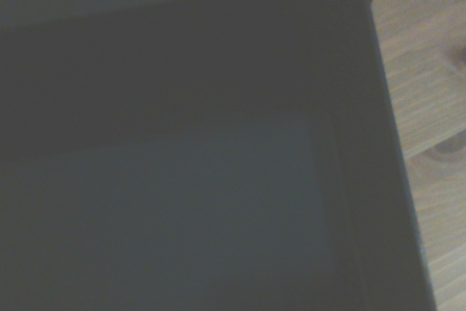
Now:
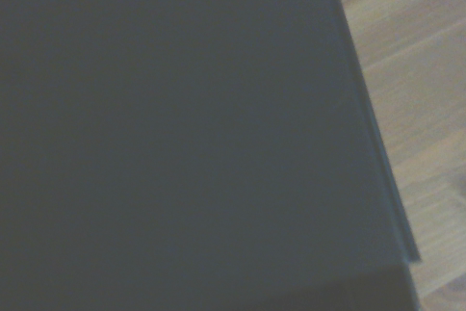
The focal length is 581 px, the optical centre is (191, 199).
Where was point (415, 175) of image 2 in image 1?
[410, 45]
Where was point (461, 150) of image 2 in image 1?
[455, 23]
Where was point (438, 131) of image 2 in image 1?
[434, 5]
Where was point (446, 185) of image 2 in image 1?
[439, 55]
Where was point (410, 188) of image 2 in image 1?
[404, 57]
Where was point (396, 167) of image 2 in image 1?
[392, 37]
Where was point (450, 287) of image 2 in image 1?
[437, 148]
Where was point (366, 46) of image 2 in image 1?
out of view
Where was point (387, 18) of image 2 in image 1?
out of view
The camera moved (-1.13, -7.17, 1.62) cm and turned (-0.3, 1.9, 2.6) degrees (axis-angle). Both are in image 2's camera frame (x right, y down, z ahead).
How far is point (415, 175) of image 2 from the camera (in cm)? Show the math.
In image 1: (410, 45)
Lens distortion: small
With the camera's turn undone = (410, 45) rotated by (0.3, -1.9, -2.6) degrees = (381, 34)
Parallax in y = 34 - 175 = -141 px
Pixels from centre = 34 - 199 = -165 px
Depth = (focal length · move down - pixels from centre · move ahead) / parallax = (581 · (-7.17) - (-165) · 1.62) / (-141) = (-4165.77 - (-267.3)) / (-141) = -3898.47 / (-141) = 27.6 cm
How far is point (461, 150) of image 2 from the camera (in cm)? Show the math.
In image 1: (455, 23)
Lens distortion: small
With the camera's turn undone = (455, 23) rotated by (0.3, -1.9, -2.6) degrees = (424, 11)
Parallax in y = 11 - 150 = -139 px
Pixels from centre = 11 - 199 = -188 px
Depth = (focal length · move down - pixels from centre · move ahead) / parallax = (581 · (-7.17) - (-188) · 1.62) / (-139) = (-4165.77 - (-304.56)) / (-139) = -3861.21 / (-139) = 27.8 cm
